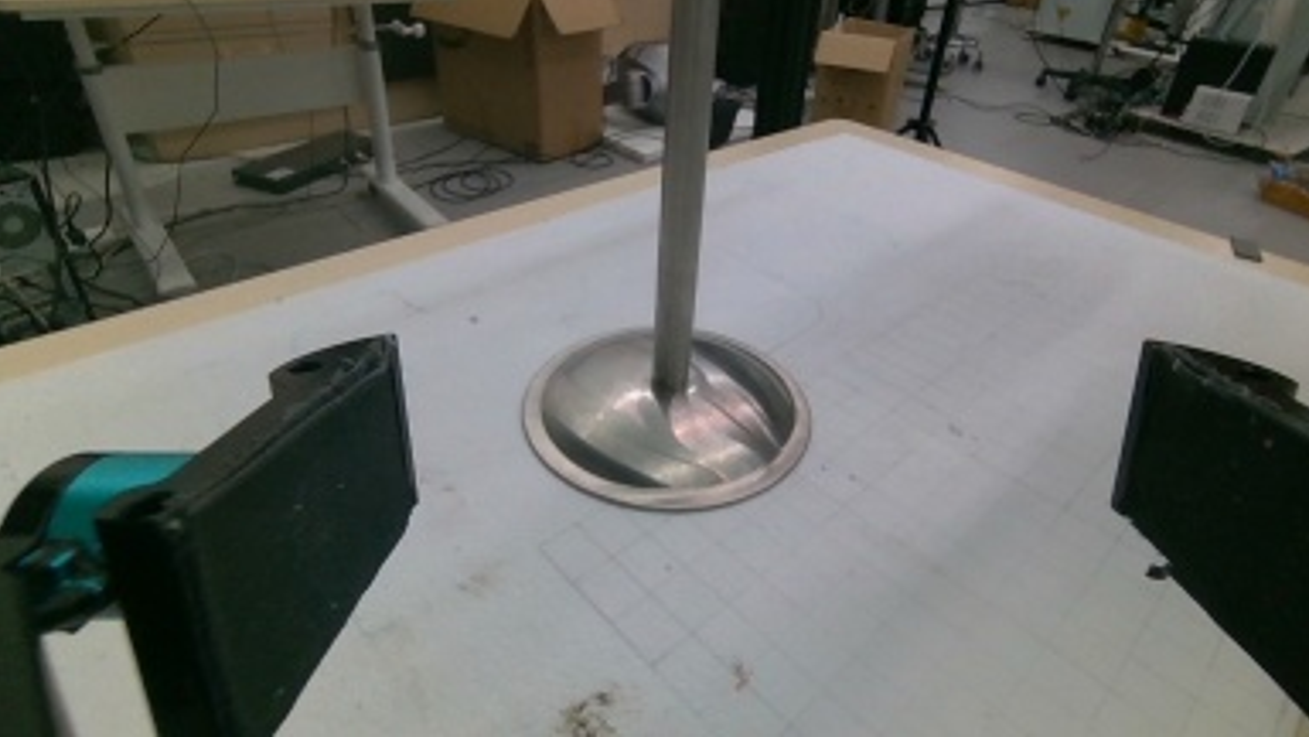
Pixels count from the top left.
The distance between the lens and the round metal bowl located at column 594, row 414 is 37.9 cm.
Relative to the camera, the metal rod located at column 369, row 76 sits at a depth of 192.8 cm.
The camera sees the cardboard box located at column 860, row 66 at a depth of 272.3 cm.
